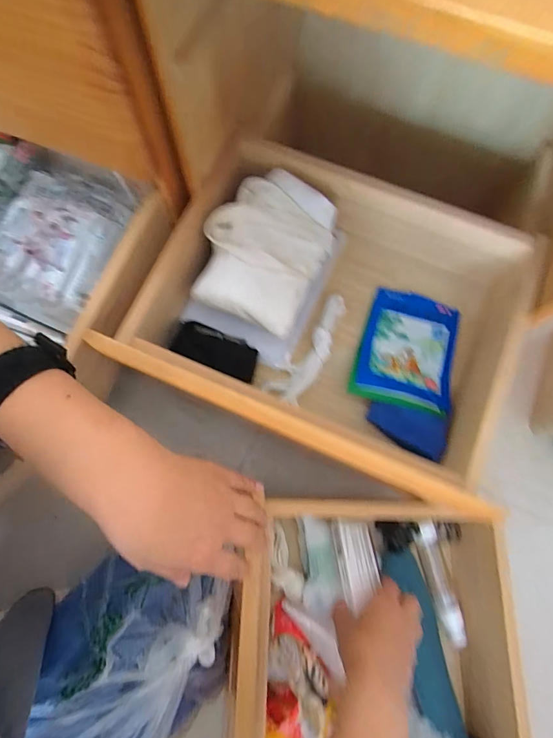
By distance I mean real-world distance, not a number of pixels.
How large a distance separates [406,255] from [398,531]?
14.10 inches

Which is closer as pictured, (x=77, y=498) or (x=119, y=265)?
(x=77, y=498)

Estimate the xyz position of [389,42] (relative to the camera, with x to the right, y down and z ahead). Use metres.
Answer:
(0.152, -0.441, 0.498)

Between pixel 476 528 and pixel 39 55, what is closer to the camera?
pixel 39 55

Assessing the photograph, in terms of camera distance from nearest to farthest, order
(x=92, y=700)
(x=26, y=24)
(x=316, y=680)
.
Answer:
(x=26, y=24), (x=92, y=700), (x=316, y=680)

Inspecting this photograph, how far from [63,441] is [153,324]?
0.24 m

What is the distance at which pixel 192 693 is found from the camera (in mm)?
414

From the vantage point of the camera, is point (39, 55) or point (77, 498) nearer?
point (77, 498)

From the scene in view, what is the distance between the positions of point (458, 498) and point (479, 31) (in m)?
0.31

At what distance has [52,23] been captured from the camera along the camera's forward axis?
259 millimetres

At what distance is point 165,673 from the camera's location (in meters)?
0.38

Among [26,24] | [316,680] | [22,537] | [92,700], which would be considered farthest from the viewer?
[22,537]

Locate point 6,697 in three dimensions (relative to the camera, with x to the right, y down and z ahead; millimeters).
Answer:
(-190, 231, 264)

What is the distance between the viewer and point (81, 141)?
35.9 centimetres

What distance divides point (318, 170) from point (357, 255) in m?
0.12

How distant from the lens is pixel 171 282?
43.9cm

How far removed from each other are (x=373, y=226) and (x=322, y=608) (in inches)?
18.42

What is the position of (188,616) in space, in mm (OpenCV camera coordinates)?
(-96, 272, 411)

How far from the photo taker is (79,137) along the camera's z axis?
354 mm

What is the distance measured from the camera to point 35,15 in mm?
258

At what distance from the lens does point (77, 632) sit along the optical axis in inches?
15.50

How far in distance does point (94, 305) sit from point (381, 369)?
353 mm

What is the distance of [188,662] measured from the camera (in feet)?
1.30
